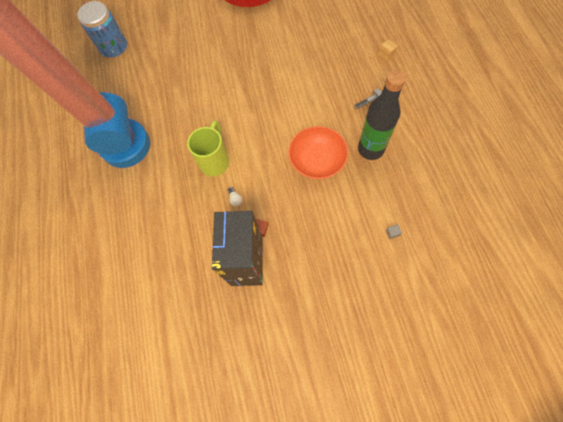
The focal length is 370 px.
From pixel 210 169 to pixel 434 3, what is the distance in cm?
73.1

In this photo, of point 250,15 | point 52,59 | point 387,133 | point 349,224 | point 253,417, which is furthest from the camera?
point 250,15

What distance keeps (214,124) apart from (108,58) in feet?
1.349

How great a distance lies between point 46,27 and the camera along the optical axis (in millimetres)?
997

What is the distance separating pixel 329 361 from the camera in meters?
0.677

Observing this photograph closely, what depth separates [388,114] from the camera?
66.6cm

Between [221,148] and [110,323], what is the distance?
15.99 inches

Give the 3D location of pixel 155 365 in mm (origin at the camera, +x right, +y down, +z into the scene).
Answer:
(-234, 288, 688)

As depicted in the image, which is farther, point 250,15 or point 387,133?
point 250,15

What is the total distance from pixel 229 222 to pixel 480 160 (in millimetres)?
570

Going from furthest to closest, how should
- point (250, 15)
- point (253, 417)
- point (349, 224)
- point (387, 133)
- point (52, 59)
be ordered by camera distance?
1. point (250, 15)
2. point (349, 224)
3. point (387, 133)
4. point (253, 417)
5. point (52, 59)

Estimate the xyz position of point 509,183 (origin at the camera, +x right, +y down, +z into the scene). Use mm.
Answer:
(480, -57, 779)

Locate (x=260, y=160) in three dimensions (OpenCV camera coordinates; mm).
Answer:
(-46, -113, 826)

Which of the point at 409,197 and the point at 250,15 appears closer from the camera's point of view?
the point at 409,197

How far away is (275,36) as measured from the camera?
94.9cm

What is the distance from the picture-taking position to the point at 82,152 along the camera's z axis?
2.807ft

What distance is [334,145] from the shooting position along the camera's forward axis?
817 mm

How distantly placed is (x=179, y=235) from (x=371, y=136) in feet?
1.450

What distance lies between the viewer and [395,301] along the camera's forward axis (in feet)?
2.321

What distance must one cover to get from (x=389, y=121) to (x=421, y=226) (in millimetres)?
229

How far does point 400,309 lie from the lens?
2.302 ft

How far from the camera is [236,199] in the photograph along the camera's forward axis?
2.522 feet
